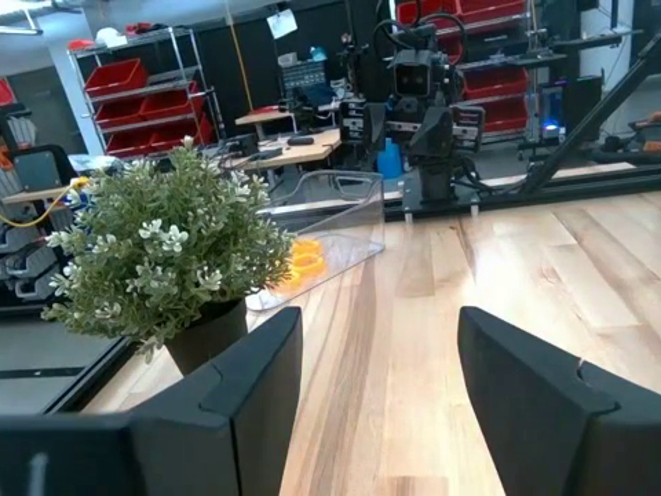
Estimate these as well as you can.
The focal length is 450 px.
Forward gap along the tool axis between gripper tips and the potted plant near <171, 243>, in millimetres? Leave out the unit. 198
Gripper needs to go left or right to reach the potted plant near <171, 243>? left
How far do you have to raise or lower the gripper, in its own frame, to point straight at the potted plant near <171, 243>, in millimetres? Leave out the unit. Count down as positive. 46
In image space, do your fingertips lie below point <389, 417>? no
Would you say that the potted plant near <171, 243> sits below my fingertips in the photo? no
